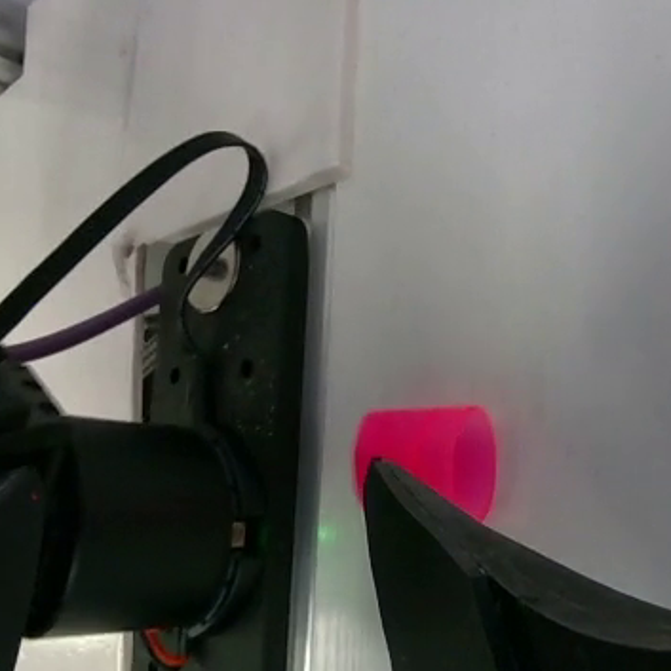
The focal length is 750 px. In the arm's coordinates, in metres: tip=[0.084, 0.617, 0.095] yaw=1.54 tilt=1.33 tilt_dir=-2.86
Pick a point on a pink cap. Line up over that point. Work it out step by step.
Pink cap: pixel (443, 445)
Going straight down, the gripper lands at: (406, 503)
Gap right in the picture ≈ 0.023 m
Gap up in the picture ≈ 0.009 m
Picture right, in the arm's axes = (cos(yaw), sin(yaw)) = (cos(1.54), sin(1.54)) = (0.031, 1.000)
Picture up, in the arm's axes = (-sin(yaw), cos(yaw)) = (-1.000, 0.031)
Move = gap right × picture right + gap up × picture up = 0.023 × (0.031, 1.000) + 0.009 × (-1.000, 0.031) = (-0.008, 0.023) m
Goal = tip + move = (0.084, 0.617) + (-0.008, 0.023) = (0.076, 0.640) m
Distance to move = √((-0.008)² + 0.023²) = 0.024 m
Lined up before the move (within 0.02 m)? 0.024 ≥ 0.02, so no
